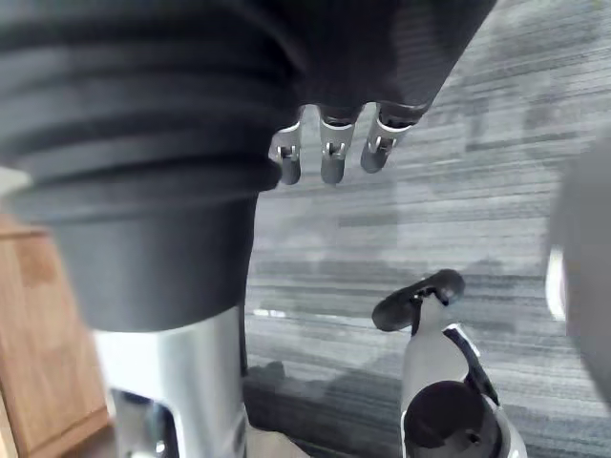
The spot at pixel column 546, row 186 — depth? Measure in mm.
About 456 mm.
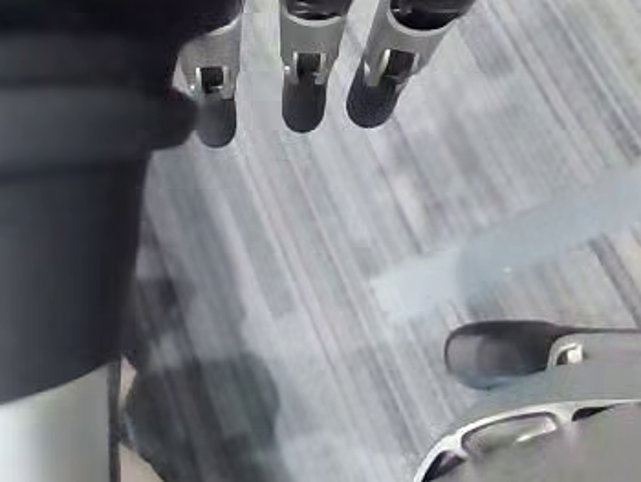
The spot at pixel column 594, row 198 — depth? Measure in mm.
About 571 mm.
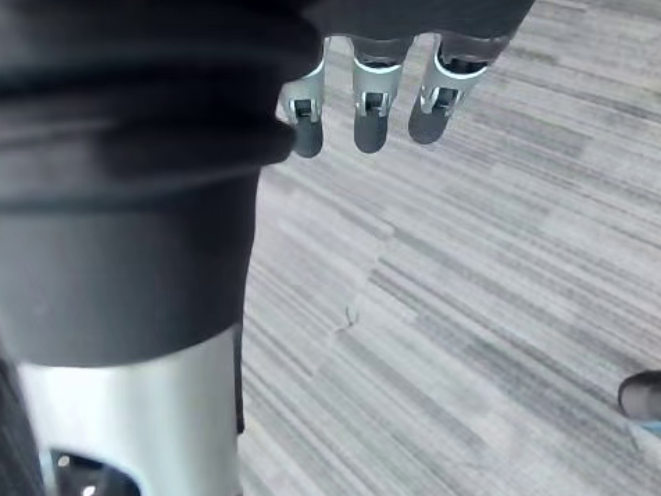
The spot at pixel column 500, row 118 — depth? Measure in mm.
About 647 mm.
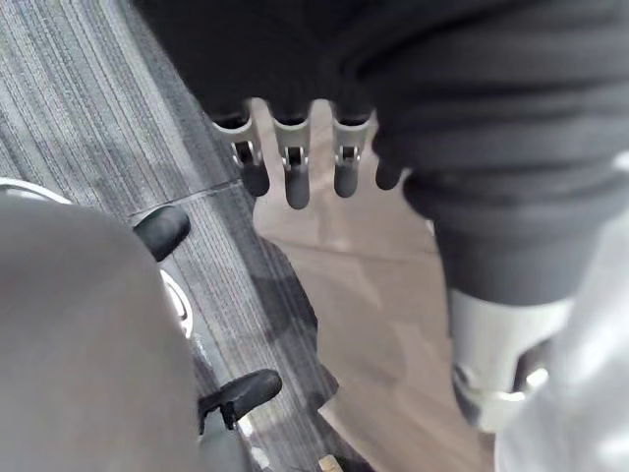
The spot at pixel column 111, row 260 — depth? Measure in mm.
About 186 mm.
